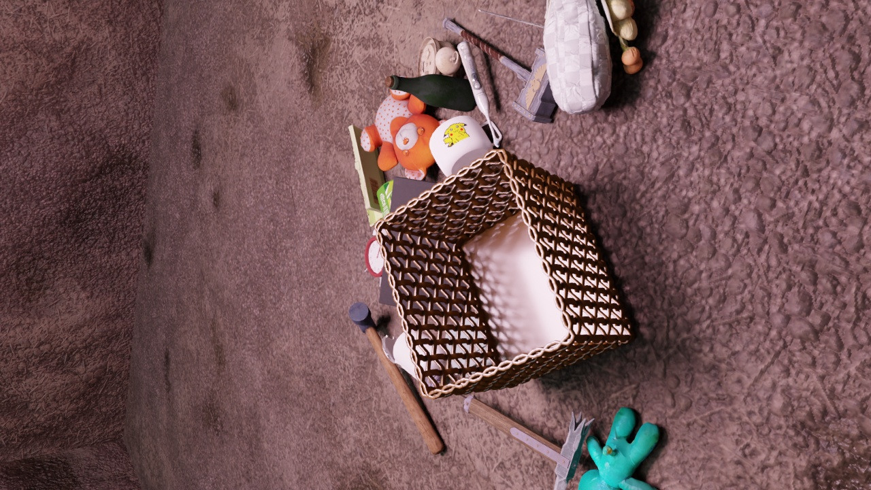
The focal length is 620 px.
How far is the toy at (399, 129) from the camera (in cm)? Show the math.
Edges: (425, 104), (380, 170)
Real size parallel to the image plane ≈ 14.8 cm
Size in pixels = √((425 − 380)² + (170 − 104)²) = 80 px
Depth = focal length × real size ÷ size in pixels = 620 × 14.8 ÷ 80 = 114.7 cm
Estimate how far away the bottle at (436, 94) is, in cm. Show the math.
Edges: (386, 83), (474, 97)
Real size parallel to the image plane ≈ 14.9 cm
Size in pixels = √((474 − 386)² + (97 − 83)²) = 89 px
Depth = focal length × real size ÷ size in pixels = 620 × 14.9 ÷ 89 = 103.8 cm
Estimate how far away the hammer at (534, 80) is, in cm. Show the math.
Edges: (450, 19), (539, 122)
Real size parallel to the image plane ≈ 22.4 cm
Size in pixels = √((539 − 450)² + (122 − 19)²) = 136 px
Depth = focal length × real size ÷ size in pixels = 620 × 22.4 ÷ 136 = 102.1 cm
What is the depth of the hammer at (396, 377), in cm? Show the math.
Edges: (354, 303), (436, 453)
Real size parallel to the image plane ≈ 33.5 cm
Size in pixels = √((436 − 354)² + (453 − 303)²) = 171 px
Depth = focal length × real size ÷ size in pixels = 620 × 33.5 ÷ 171 = 121.5 cm
